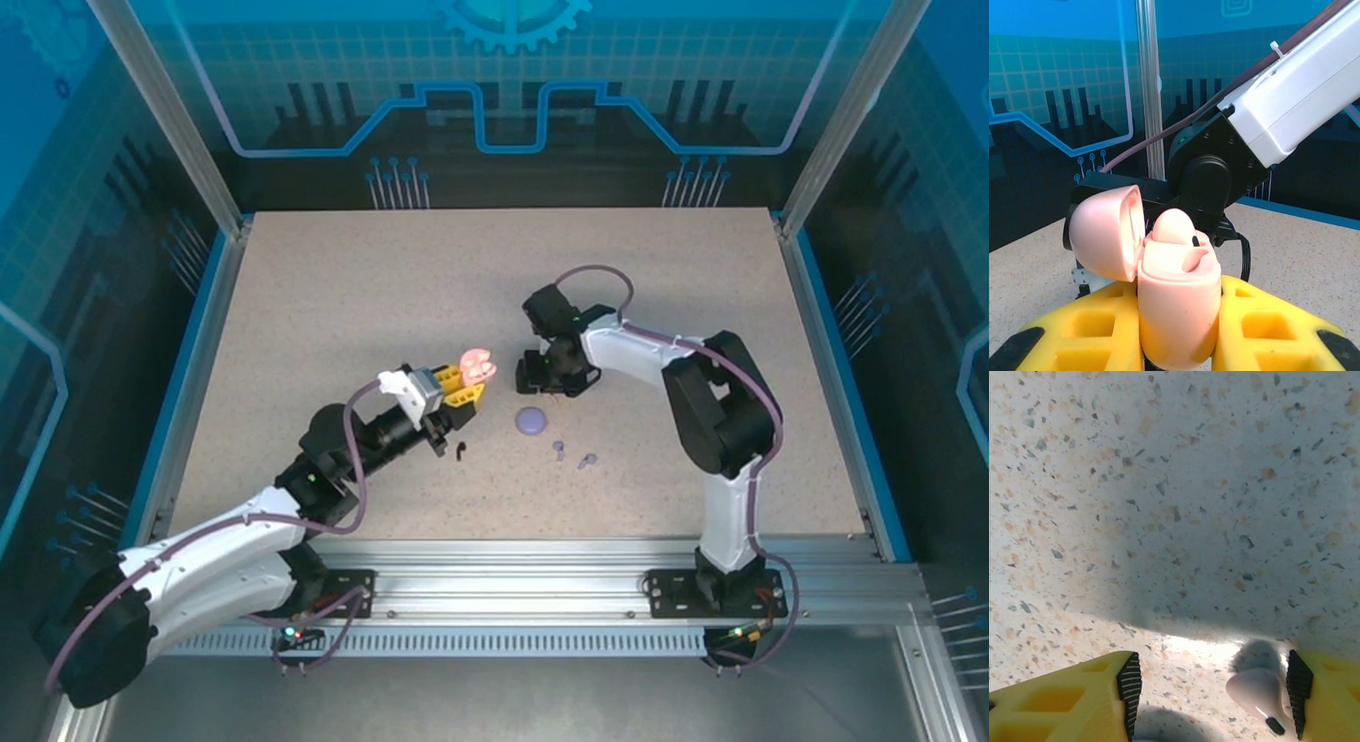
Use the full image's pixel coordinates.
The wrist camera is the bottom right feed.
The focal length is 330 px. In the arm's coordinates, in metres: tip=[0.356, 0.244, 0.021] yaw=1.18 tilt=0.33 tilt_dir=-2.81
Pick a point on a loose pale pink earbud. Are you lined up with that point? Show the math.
Loose pale pink earbud: at (1260, 692)
Going straight down, the gripper lands at: (1220, 648)
Gap right in the picture ≈ 0.013 m
Gap up in the picture ≈ -0.006 m
Picture right, in the arm's axes = (cos(yaw), sin(yaw)) = (cos(1.18), sin(1.18)) = (0.381, 0.925)
Picture up, in the arm's axes = (-sin(yaw), cos(yaw)) = (-0.925, 0.381)
Move = gap right · picture right + gap up · picture up = 0.013 · (0.381, 0.925) + (-0.006) · (-0.925, 0.381) = (0.011, 0.010) m
Target = tip + move = (0.356, 0.244) + (0.011, 0.010) = (0.367, 0.254) m
Length of the move = √(0.011² + 0.010²) = 0.015 m
Lined up (within 0.02 m)? 0.015 < 0.02, so yes
